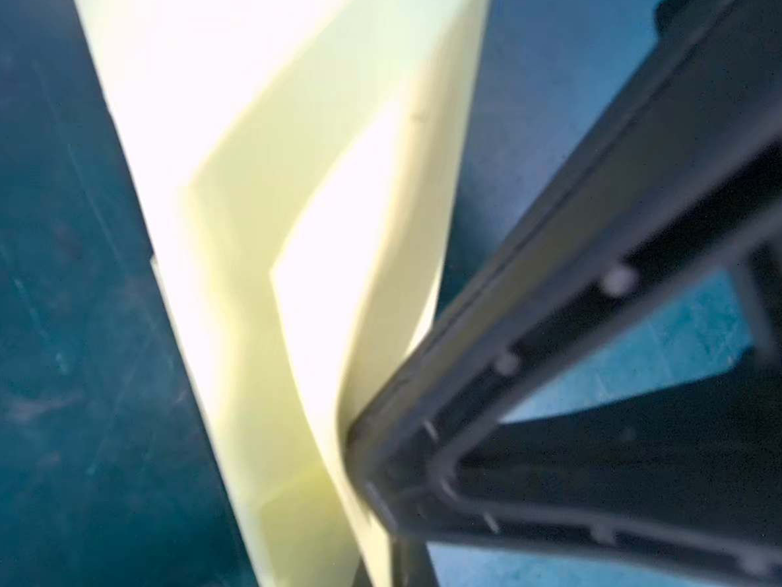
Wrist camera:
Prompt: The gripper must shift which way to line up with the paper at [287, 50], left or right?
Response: left

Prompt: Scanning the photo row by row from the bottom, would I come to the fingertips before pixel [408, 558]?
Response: no

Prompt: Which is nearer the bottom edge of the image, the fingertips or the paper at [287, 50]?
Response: the fingertips

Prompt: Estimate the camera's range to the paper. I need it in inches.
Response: 4 in

